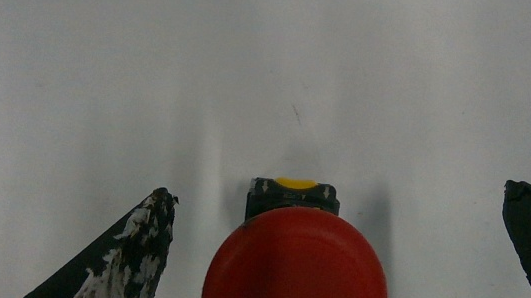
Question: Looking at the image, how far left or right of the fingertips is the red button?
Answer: Left: 0.012 metres

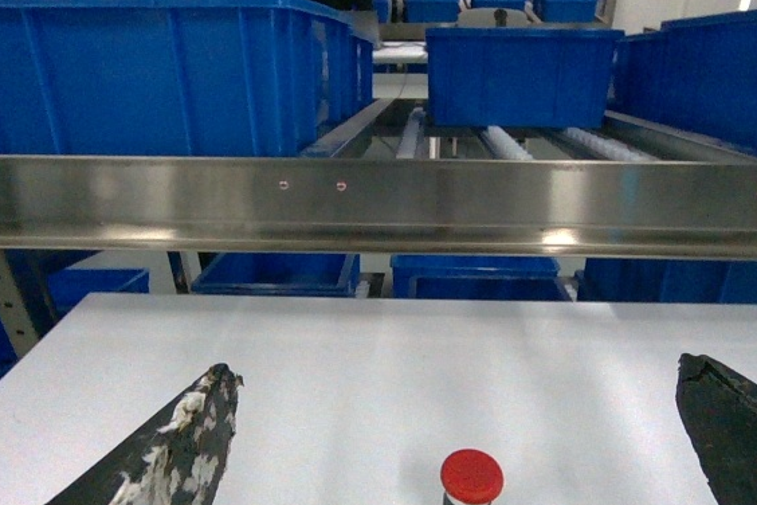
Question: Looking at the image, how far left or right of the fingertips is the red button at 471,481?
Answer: Right: 0.027 metres

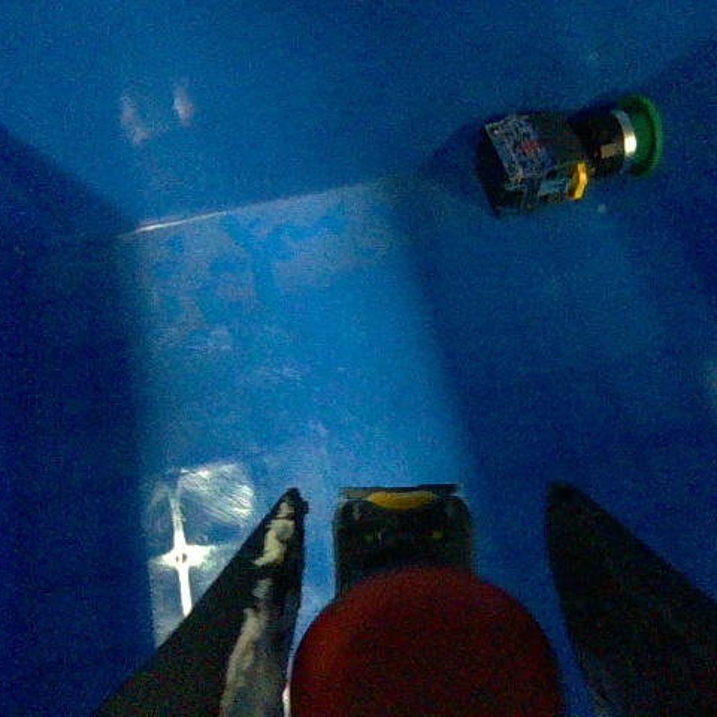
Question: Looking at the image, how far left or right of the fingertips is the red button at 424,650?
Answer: Left: 0.003 metres

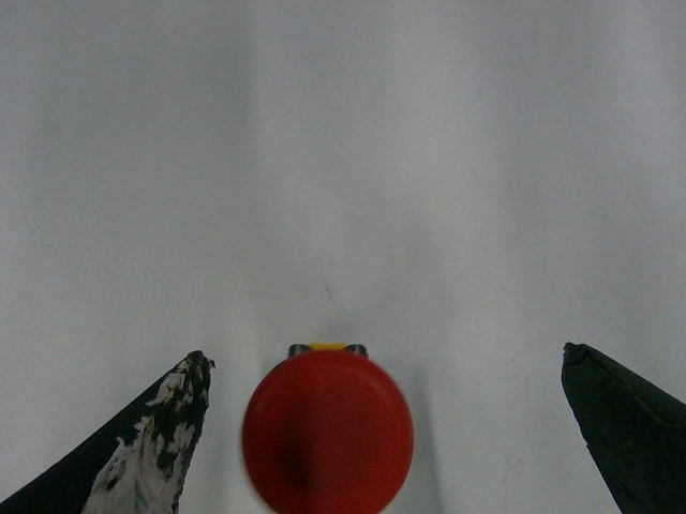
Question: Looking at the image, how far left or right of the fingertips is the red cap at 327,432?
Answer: Left: 0.014 metres

